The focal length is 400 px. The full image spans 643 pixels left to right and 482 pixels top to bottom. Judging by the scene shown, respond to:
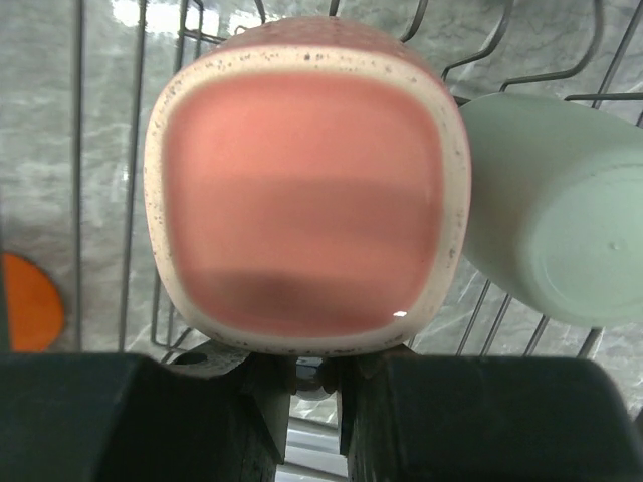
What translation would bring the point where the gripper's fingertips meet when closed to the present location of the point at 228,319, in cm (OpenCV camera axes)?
(-1.5, -0.2, -6.8)

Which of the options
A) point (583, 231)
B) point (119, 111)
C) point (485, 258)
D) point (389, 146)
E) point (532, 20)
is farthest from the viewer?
point (119, 111)

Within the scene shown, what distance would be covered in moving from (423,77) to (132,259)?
253mm

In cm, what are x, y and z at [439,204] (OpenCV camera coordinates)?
(2.0, -0.6, 7.3)

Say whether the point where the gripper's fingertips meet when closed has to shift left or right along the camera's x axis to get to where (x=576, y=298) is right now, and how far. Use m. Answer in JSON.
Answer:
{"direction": "right", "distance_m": 0.074}

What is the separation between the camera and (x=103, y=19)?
0.714 feet

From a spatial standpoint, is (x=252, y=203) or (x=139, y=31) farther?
(x=139, y=31)

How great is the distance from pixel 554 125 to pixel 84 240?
27.8 centimetres

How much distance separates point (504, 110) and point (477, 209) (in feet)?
0.155

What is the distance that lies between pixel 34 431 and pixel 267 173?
51 mm

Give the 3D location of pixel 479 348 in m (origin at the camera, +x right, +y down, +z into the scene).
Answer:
(0.102, 0.075, 0.267)

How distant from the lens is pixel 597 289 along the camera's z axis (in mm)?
108

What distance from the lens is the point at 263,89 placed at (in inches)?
2.70

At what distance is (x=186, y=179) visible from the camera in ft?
0.245

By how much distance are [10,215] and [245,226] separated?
0.897ft

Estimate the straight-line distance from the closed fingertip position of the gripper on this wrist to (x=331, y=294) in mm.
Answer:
71

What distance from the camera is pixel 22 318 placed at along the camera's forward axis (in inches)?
9.79

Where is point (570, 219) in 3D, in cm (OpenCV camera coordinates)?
(6.3, -0.5, 10.2)

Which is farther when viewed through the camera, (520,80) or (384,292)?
(520,80)

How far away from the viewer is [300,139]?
0.231ft

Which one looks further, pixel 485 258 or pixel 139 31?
pixel 139 31

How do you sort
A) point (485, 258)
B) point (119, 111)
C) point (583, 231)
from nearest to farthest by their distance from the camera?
point (583, 231)
point (485, 258)
point (119, 111)

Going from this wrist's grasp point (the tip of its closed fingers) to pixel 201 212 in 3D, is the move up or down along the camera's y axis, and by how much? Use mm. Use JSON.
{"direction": "up", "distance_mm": 24}

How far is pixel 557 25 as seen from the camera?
20.1 cm

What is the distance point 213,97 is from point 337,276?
4.0 centimetres

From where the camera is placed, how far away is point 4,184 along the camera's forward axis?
256 mm

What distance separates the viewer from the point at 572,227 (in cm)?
10.3
